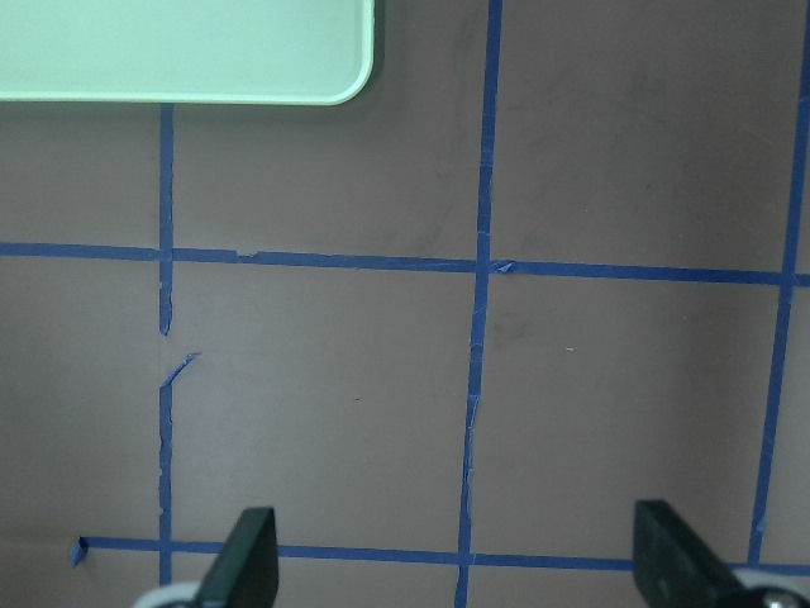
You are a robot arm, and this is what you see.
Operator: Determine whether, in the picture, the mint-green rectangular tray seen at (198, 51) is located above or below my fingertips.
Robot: above
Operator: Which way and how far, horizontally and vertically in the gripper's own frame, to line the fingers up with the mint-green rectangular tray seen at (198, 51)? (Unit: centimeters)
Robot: left 17.0 cm / up 21.6 cm
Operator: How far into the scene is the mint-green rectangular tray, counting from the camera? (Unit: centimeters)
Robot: around 43.3 cm
